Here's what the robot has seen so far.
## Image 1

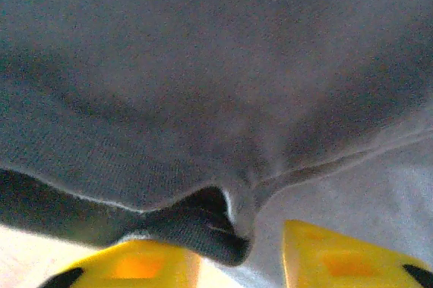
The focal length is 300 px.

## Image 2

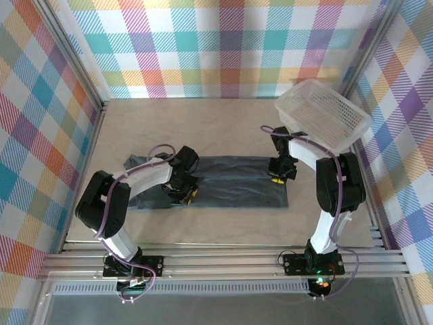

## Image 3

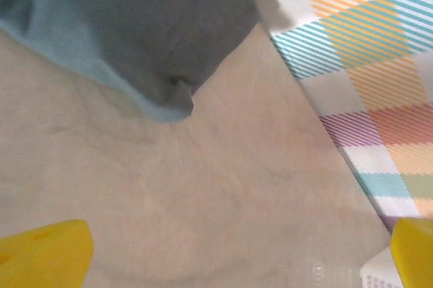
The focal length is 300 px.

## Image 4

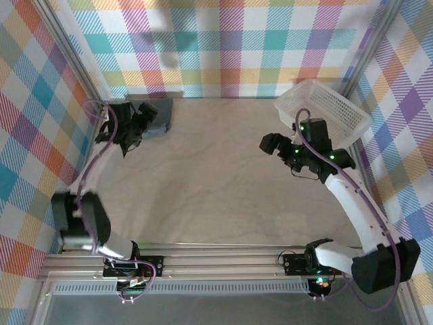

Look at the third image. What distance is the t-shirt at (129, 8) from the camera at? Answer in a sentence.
The camera sees the t-shirt at (129, 8) at a depth of 240 millimetres.

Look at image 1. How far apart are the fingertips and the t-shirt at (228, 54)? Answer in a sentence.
From the fingertips, the distance to the t-shirt at (228, 54) comes to 55 millimetres.

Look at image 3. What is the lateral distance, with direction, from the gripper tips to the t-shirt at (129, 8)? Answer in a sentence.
The off-center distance of the t-shirt at (129, 8) from the gripper centerline is 89 millimetres to the left.

